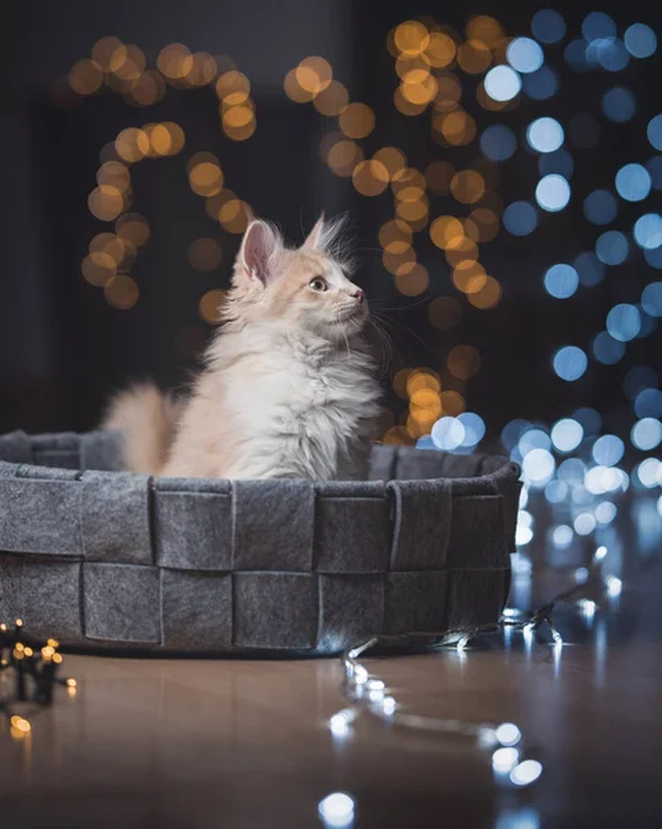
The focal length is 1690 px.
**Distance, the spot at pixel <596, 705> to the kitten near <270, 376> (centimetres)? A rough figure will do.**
I'd say 36 centimetres.

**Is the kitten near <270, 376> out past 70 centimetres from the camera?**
yes

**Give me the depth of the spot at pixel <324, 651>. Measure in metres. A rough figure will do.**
Around 1.20 metres.

